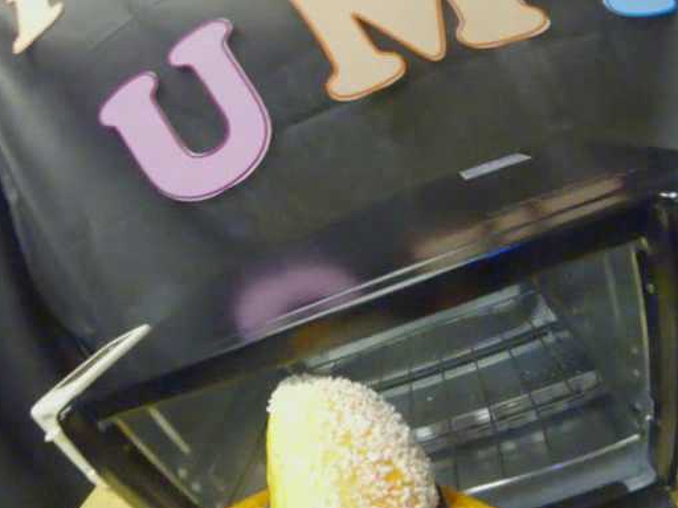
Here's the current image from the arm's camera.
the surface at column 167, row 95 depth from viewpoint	64.8 cm
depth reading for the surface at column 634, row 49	47.3 cm
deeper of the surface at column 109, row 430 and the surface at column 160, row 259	The surface at column 160, row 259
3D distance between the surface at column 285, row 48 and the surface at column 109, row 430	60.9 cm
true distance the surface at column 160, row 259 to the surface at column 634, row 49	89.3 cm
